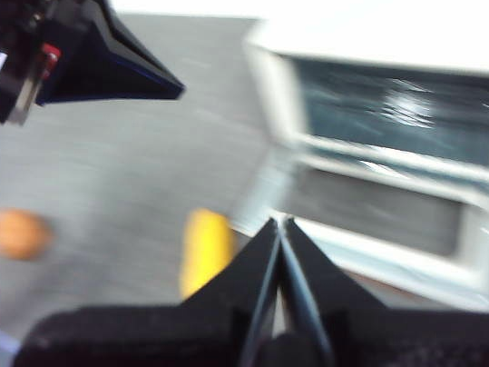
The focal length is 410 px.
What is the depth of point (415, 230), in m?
0.498
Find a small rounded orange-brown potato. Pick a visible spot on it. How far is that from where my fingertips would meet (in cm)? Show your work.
Where the fingertips would meet: pixel (287, 246), depth ≈ 12.3 cm
Small rounded orange-brown potato: pixel (19, 234), depth ≈ 53.7 cm
Ahead = object depth - fingertip depth = 53.7 - 12.3 = 41.4 cm
Right of the fingertips ≈ -34.7 cm
Down from the fingertips ≈ 8.4 cm
Distance = sqrt(ahead^2 + right^2 + down^2) = sqrt(41.4^2 + (-34.7)^2 + 8.4^2) = 54.7 cm
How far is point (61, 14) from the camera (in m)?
0.250
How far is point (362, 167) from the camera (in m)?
0.551
